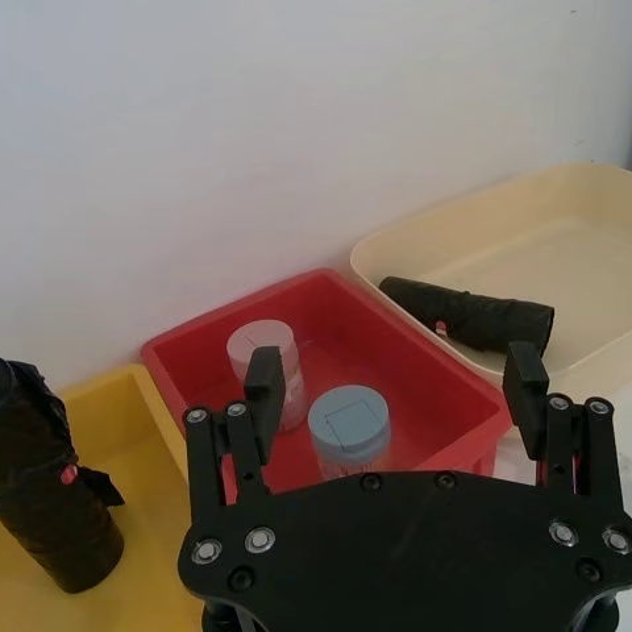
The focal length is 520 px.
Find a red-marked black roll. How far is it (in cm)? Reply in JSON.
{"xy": [483, 323], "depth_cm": 46.0}
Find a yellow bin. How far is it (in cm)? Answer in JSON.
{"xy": [119, 414], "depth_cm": 40.1}
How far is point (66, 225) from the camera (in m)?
0.34
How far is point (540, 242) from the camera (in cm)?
63.9
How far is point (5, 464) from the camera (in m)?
0.26
